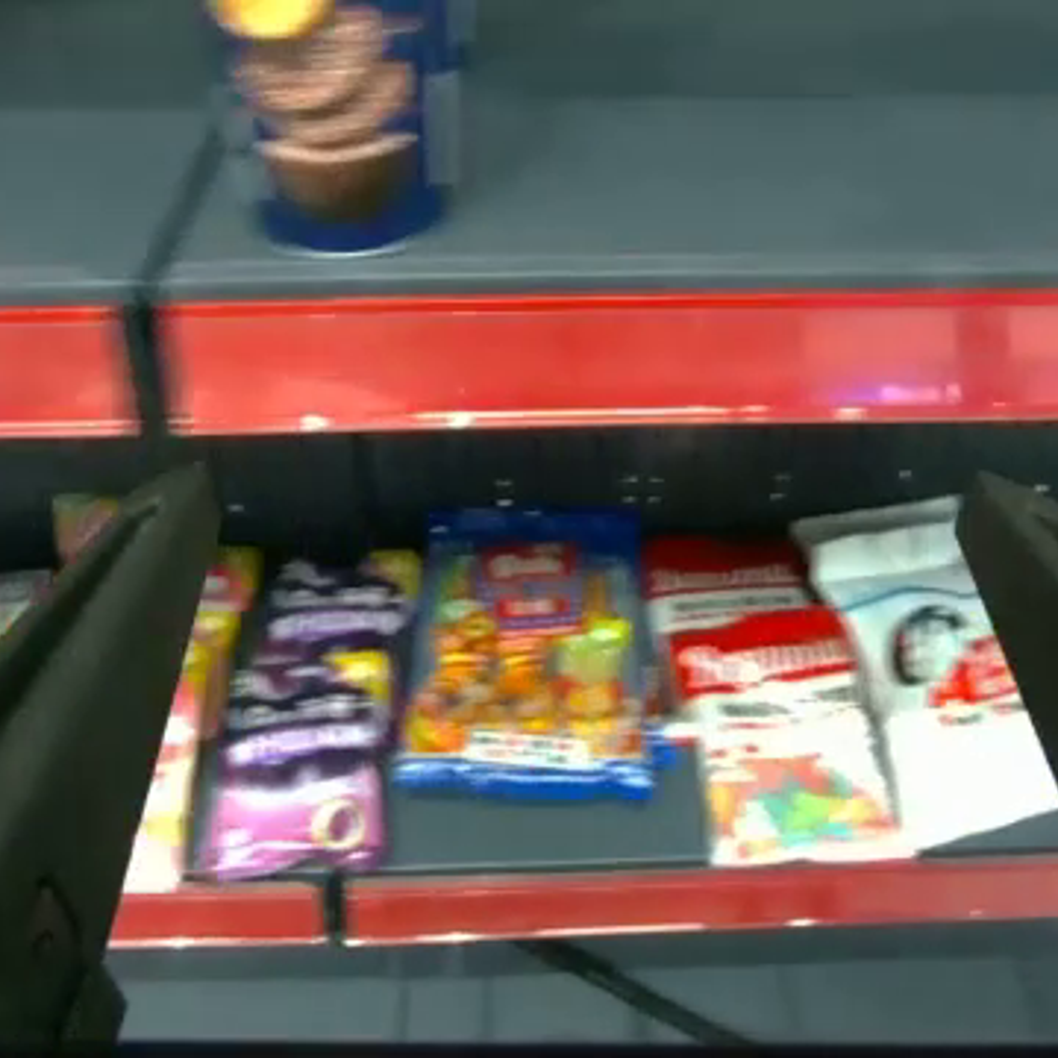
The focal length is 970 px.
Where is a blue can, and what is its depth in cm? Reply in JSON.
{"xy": [342, 63], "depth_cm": 26.2}
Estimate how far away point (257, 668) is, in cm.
67.7
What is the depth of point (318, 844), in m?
0.59
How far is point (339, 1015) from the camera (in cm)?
90.3
